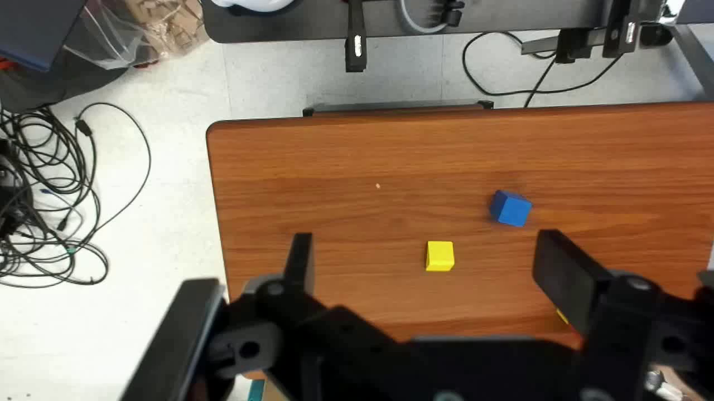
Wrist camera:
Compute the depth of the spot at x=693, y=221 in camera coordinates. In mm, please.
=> 494 mm
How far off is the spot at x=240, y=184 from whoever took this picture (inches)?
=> 18.8 in
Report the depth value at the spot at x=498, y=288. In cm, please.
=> 52.0 cm
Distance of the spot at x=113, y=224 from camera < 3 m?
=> yes
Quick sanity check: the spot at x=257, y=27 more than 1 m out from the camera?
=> no
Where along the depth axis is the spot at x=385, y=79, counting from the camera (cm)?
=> 117.7 cm
